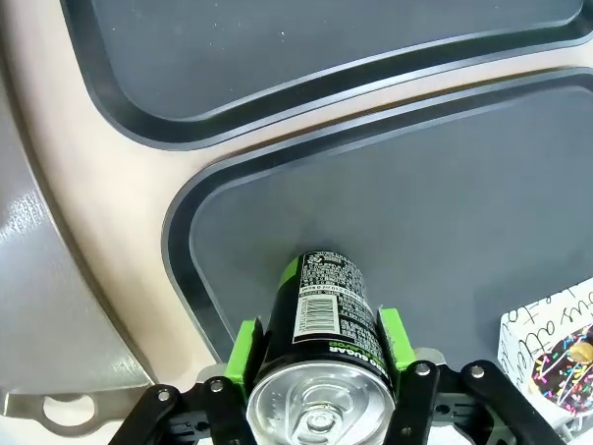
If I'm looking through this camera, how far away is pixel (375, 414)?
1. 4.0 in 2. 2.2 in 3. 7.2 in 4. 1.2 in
1. 4.0 in
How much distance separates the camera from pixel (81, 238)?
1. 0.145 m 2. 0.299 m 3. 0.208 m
3. 0.208 m
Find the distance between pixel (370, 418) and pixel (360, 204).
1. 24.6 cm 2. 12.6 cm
2. 12.6 cm
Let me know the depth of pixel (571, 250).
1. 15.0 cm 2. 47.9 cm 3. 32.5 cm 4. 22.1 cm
4. 22.1 cm
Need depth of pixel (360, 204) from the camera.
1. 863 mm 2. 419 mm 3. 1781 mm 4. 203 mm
4. 203 mm
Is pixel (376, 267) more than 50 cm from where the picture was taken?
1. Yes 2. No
2. No
